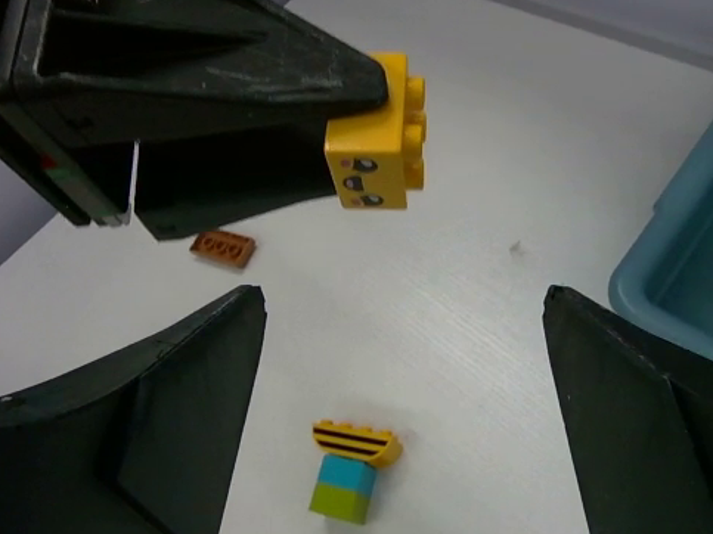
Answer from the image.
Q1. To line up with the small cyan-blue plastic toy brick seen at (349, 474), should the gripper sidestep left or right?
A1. Left

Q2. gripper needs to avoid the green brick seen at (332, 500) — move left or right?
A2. Right

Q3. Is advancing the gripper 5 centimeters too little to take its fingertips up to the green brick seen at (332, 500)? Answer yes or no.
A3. No

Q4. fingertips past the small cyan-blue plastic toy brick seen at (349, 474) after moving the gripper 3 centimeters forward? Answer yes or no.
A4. No

